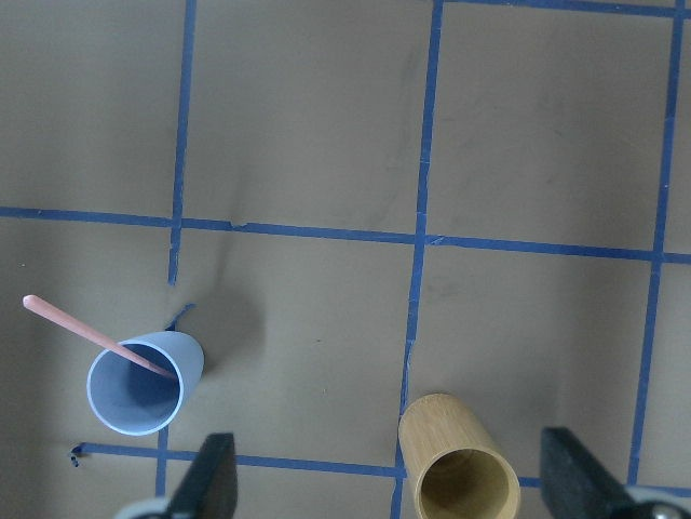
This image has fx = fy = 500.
**Along the tool's pointing axis, how far past the tip is the cup at column 461, row 478?**
0.288 metres

**Is the cup at column 461, row 478 rightward of where the gripper currently is?**
yes

